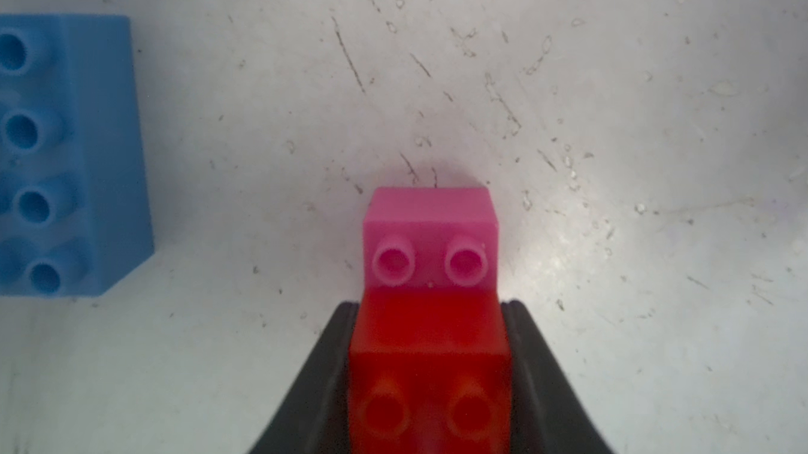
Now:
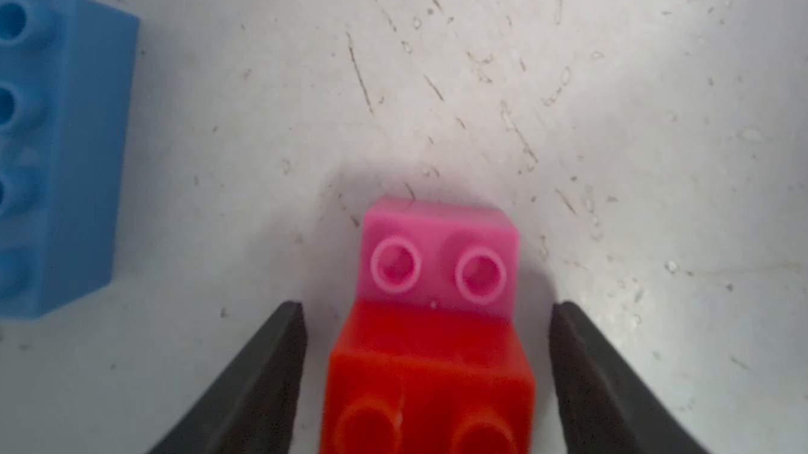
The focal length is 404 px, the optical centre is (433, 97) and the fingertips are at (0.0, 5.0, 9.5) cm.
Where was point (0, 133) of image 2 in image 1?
[31, 154]
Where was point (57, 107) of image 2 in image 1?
[75, 124]
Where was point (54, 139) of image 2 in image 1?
[79, 152]
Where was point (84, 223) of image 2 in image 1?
[123, 212]
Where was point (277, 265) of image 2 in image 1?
[295, 228]
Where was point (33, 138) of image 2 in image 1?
[60, 151]
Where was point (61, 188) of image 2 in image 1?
[96, 191]
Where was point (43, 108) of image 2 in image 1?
[62, 126]
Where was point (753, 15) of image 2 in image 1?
out of view
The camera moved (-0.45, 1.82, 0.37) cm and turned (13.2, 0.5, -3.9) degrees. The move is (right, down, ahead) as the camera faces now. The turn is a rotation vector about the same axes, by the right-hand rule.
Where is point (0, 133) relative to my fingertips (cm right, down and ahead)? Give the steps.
Same point in image 1: (31, 154)
Lens distortion: small
With the camera's turn undone = (31, 154) rotated by (-13.2, -0.5, 3.9) degrees = (-5, 225)
Shift in y = 225 - 133 = 92 px
Pixels from centre = 225 - 97 = 128 px
Depth = (focal length * move down - pixels from centre * move ahead) / shift = (404 * 1.82 - 128 * 0.37) / 92 = (735.28 - 47.36) / 92 = 687.92 / 92 = 7.5 cm
Right of the camera = (x - centre x) * depth / focal length = (0 - 433) * 7.5 / 404 = -8.0 cm
Down from the camera = (y - centre y) * depth / focal length = (133 - 97) * 7.5 / 404 = 0.7 cm
From the fingertips = (right, down, depth) - fingertips = (-8.0, 0.7, 7.5) - (0.0, 5.0, 9.5) = (-8.0, -4.3, -2.0) cm
Between the fingers? no
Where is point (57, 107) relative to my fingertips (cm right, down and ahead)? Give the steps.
Same point in image 1: (75, 124)
Lens distortion: small
With the camera's turn undone = (75, 124) rotated by (-13.2, -0.5, 3.9) degrees = (51, 195)
Shift in y = 195 - 107 = 88 px
Pixels from centre = 195 - 97 = 98 px
Depth = (focal length * move down - pixels from centre * move ahead) / shift = (404 * 1.82 - 98 * 0.37) / 88 = (735.28 - 36.26) / 88 = 699.02 / 88 = 7.9 cm
Right of the camera = (x - centre x) * depth / focal length = (57 - 433) * 7.9 / 404 = -7.4 cm
Down from the camera = (y - centre y) * depth / focal length = (107 - 97) * 7.9 / 404 = 0.2 cm
From the fingertips = (right, down, depth) - fingertips = (-7.4, 0.2, 7.9) - (0.0, 5.0, 9.5) = (-7.4, -4.8, -1.6) cm
Between the fingers? no
